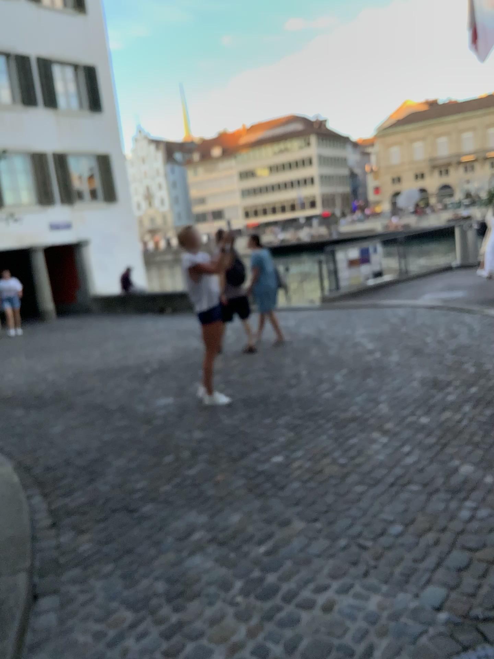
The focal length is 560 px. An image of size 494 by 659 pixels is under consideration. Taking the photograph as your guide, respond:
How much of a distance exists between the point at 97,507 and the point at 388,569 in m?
1.83

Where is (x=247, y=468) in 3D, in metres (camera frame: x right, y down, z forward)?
(0.01, 0.97, 3.70)

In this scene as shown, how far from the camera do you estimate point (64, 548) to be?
2.96 metres

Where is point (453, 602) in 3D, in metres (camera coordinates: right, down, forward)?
(0.80, 1.08, 2.14)

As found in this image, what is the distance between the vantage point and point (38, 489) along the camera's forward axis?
12.5ft

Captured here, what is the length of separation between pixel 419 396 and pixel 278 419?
1250 mm

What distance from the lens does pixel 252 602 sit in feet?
7.47

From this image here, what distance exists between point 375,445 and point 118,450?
6.47 feet

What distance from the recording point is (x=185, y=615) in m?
2.25

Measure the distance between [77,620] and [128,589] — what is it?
0.82 feet

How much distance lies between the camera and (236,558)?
2.62m

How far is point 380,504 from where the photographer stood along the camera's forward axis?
299 cm

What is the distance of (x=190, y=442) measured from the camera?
14.3 ft

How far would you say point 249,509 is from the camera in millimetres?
3109

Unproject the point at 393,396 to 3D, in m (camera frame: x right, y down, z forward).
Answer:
(1.30, 0.65, 4.89)

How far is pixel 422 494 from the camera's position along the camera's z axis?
3062mm
